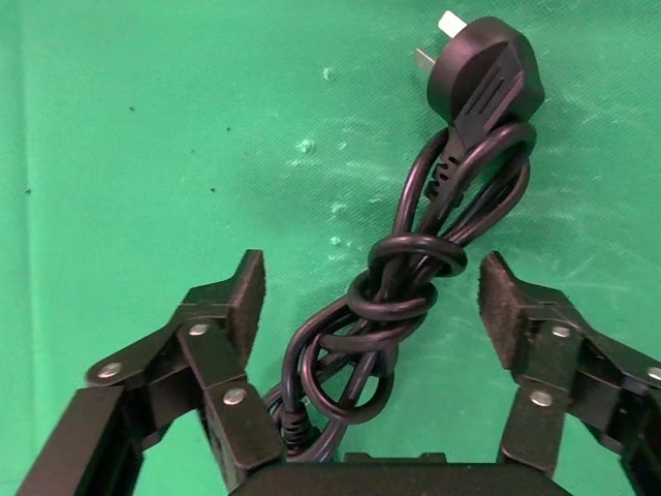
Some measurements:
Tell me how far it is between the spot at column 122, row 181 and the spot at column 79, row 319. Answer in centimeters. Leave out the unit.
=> 8.4
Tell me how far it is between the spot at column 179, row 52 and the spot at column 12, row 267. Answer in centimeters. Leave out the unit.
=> 15.2
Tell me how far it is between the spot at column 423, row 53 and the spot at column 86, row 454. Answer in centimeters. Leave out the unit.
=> 16.3
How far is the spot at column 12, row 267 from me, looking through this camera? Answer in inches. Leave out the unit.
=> 9.8
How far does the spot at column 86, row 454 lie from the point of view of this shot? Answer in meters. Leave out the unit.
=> 0.080
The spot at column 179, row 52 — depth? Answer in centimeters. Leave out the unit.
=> 20.2
